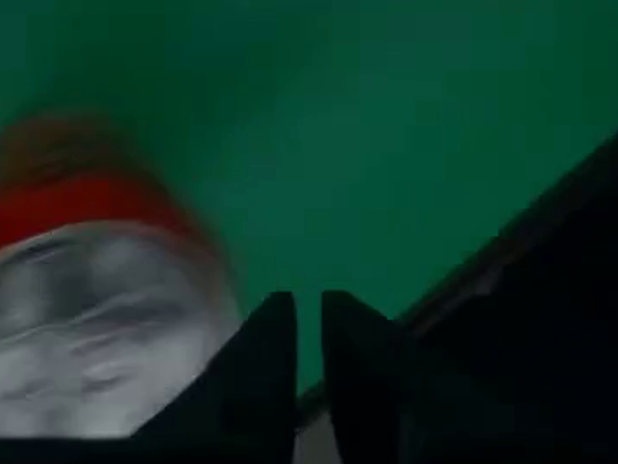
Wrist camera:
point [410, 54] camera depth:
22.5 centimeters
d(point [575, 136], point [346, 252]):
11.5 centimeters
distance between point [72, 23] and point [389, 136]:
13.0 centimeters
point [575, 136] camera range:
26.1 centimeters
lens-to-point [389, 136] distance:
23.6 centimeters
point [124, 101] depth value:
20.1 centimeters
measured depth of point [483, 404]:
6.6 centimeters
